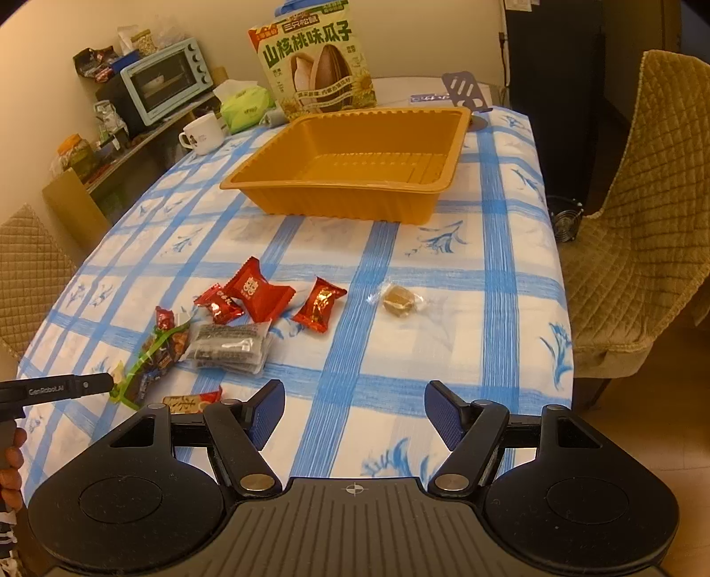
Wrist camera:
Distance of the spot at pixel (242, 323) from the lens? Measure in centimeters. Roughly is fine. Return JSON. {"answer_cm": 30}
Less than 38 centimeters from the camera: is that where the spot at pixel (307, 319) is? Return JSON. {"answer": true}
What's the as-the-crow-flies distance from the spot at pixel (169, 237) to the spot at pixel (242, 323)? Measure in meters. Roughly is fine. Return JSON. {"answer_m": 0.27}
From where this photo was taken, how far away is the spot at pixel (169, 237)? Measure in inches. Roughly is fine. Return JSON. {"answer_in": 18}
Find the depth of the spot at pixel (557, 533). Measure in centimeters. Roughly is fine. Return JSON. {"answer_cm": 4}
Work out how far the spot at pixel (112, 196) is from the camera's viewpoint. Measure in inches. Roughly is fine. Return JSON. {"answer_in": 45}
